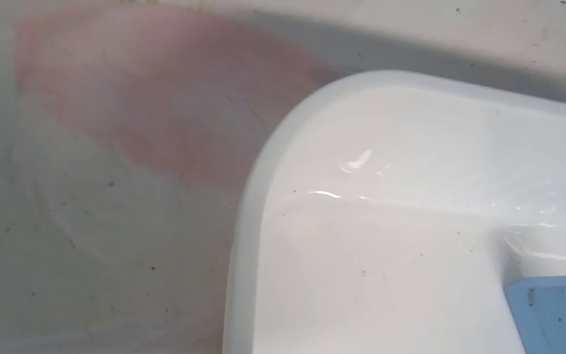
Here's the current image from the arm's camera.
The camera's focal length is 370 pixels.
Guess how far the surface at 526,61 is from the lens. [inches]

9.1

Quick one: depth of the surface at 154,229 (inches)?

5.8

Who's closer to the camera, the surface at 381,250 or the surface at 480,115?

surface at 480,115

